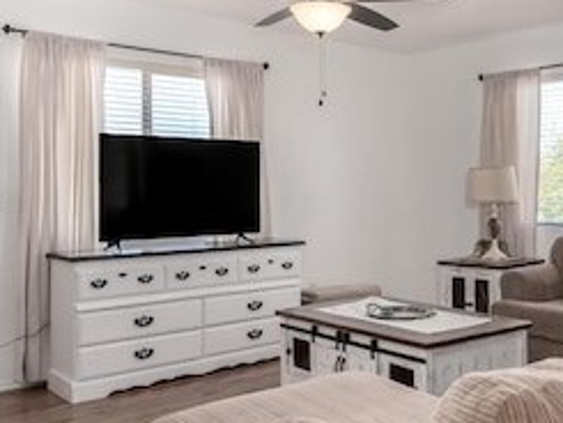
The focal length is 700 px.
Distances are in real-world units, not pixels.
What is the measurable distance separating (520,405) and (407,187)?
17.5ft

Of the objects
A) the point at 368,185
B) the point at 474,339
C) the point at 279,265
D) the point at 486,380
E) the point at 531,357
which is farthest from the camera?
the point at 368,185

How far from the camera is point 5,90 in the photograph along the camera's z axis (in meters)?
4.69

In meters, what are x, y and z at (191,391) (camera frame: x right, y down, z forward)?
(-0.51, 1.09, 4.46)

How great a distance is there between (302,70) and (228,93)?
78cm

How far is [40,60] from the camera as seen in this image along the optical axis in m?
4.70

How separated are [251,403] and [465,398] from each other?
4.39 feet

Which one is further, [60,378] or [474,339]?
[60,378]

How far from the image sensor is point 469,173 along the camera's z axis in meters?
5.32

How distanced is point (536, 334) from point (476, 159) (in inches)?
84.6

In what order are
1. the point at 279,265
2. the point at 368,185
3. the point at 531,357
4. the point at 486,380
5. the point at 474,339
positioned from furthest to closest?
the point at 368,185 → the point at 279,265 → the point at 531,357 → the point at 474,339 → the point at 486,380

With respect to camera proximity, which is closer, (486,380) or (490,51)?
(486,380)

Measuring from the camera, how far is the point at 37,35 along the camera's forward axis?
4.68 metres

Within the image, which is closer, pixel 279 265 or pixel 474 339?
pixel 474 339

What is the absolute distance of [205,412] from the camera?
2422 millimetres

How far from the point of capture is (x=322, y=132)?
19.6ft

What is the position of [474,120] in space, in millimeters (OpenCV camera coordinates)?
(1716, -803, 5936)

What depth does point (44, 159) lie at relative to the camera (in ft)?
15.5

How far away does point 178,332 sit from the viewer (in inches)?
185

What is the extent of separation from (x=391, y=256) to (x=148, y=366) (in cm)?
262

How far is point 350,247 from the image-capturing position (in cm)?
616

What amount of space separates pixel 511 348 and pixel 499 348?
0.08 metres

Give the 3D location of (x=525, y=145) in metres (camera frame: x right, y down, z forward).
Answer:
(2.01, -0.54, 5.46)
